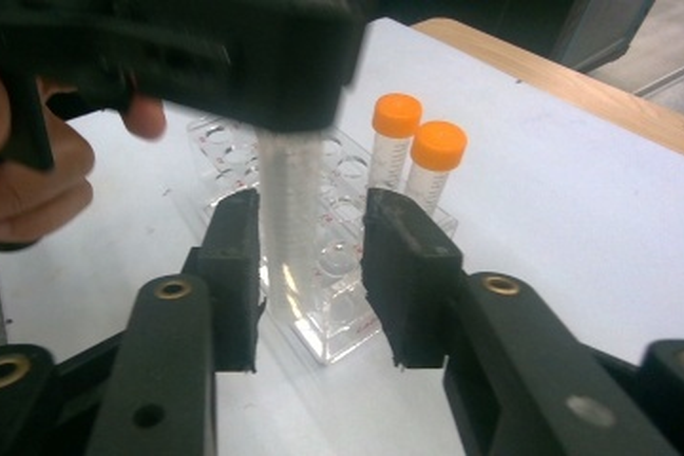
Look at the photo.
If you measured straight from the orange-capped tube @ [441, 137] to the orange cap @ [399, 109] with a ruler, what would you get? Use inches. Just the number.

1.0

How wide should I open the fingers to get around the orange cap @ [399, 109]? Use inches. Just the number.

0.8

